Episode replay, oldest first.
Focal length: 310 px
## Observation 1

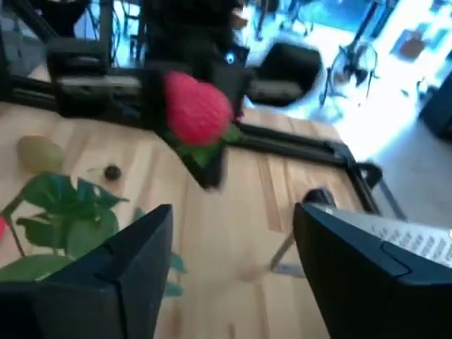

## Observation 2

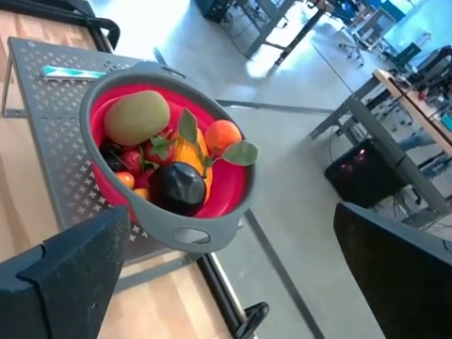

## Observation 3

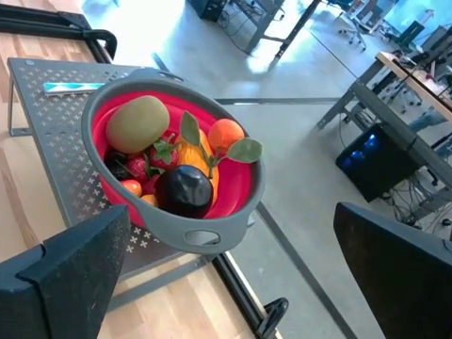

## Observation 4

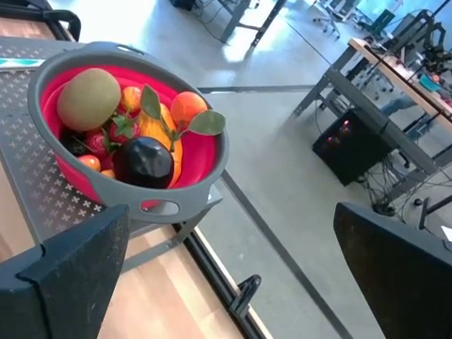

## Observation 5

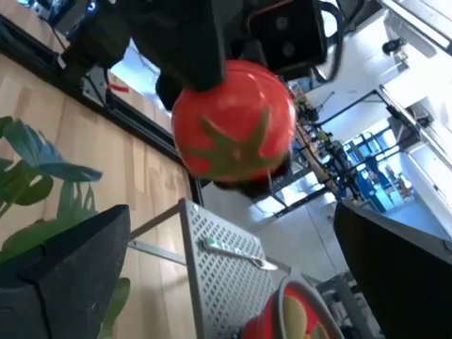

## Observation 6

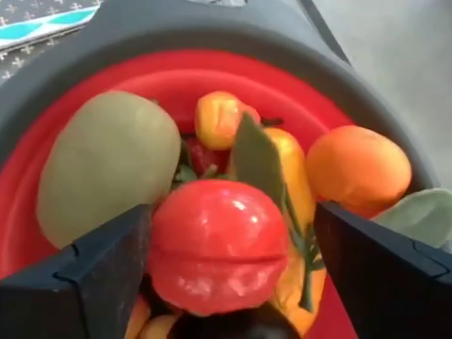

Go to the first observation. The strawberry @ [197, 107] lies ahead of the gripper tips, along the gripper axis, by 2 in.
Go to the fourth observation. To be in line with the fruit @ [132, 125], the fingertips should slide 4 in left.
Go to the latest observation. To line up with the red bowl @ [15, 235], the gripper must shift left.
